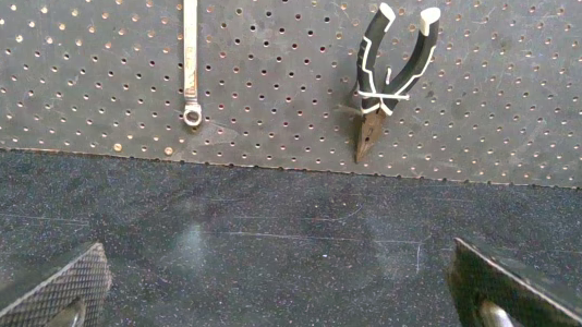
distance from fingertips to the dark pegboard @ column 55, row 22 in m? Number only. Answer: 0.314
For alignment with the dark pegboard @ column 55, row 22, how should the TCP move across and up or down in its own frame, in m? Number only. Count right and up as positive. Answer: -0.205, +0.022
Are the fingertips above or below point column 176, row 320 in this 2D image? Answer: above
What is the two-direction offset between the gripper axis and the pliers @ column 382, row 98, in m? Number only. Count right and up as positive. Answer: +0.083, -0.036
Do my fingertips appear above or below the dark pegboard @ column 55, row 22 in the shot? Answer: below
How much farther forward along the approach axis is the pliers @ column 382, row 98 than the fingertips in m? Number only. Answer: 0.221
